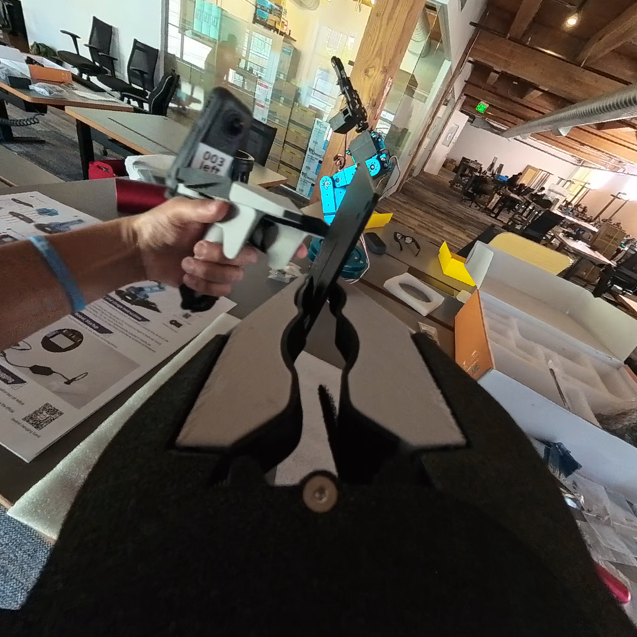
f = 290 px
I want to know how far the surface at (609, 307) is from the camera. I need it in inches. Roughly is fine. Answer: 28
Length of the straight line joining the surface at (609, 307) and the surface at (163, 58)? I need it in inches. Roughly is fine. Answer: 235
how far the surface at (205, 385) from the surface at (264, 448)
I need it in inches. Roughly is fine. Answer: 1
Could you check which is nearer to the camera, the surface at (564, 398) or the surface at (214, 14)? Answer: surface at (564, 398)
